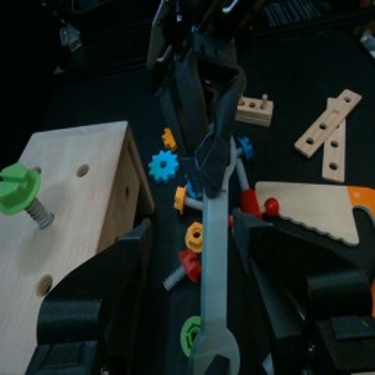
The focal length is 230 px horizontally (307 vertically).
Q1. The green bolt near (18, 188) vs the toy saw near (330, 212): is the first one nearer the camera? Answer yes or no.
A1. Yes

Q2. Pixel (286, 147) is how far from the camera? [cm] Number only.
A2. 37.0

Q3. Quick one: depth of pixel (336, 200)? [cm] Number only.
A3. 30.3

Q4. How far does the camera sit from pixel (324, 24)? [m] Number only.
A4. 0.529

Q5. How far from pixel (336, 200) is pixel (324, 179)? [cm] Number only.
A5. 3.3

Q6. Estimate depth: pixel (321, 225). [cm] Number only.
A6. 28.9

